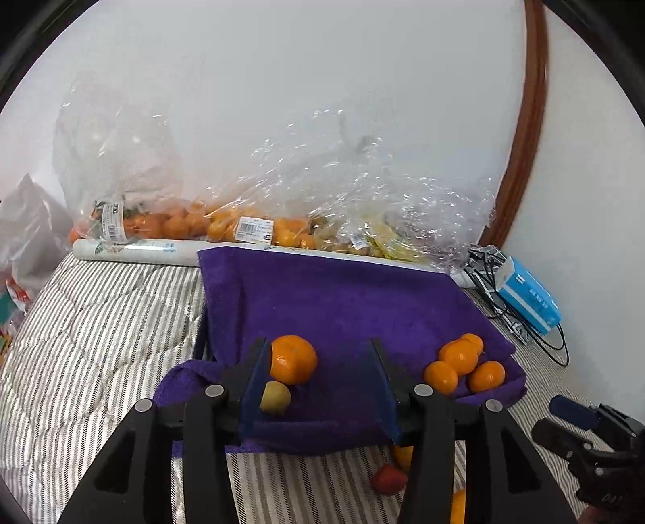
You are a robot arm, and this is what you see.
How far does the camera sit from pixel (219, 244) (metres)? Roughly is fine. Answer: 0.29 m, roughly.
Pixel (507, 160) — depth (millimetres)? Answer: Roughly 487 mm.
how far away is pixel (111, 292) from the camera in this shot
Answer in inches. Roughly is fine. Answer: It's about 9 in away.
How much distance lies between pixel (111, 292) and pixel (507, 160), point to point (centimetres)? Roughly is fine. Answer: Straight line: 90 cm.
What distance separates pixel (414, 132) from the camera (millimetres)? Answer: Pixel (414, 132) sits about 405 mm away.
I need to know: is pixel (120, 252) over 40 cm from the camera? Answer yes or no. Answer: No.
